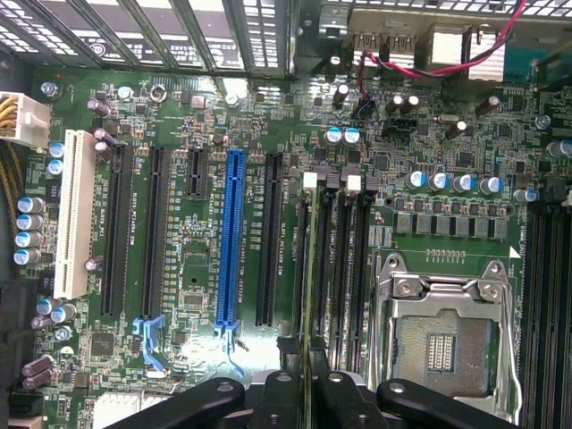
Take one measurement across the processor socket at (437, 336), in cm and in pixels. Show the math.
True size ≈ 7.6 cm
Opposite edges: (371, 332), (513, 341)
Size in the image = √((513 − 371)² + (341 − 332)²) = 142 px
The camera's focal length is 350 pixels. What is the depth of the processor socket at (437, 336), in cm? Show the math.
Depth = focal length × true size ÷ size in the image = 350 × 7.6 ÷ 142 = 18.7 cm
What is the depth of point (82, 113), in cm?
19.0
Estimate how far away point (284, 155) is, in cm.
19.1
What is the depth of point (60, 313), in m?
0.183
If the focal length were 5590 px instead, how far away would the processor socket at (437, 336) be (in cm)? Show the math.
Depth = focal length × true size ÷ size in the image = 5590 × 7.6 ÷ 142 = 299.2 cm
